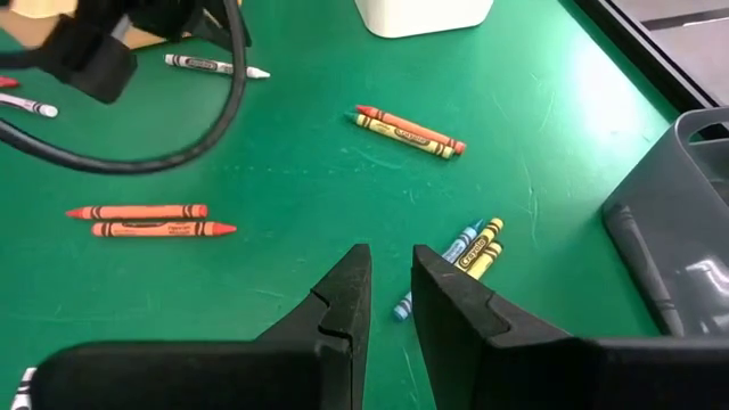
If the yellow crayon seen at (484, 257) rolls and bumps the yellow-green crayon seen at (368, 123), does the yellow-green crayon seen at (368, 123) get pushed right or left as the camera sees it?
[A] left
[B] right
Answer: [A] left
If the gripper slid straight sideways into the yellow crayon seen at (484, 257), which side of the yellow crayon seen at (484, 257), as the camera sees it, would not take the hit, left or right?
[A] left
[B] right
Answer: [B] right
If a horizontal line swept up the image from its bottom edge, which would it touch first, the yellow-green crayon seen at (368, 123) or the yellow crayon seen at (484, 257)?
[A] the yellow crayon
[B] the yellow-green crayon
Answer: [A] the yellow crayon
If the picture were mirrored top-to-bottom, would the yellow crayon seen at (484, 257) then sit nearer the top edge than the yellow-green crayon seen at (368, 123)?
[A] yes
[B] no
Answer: [A] yes
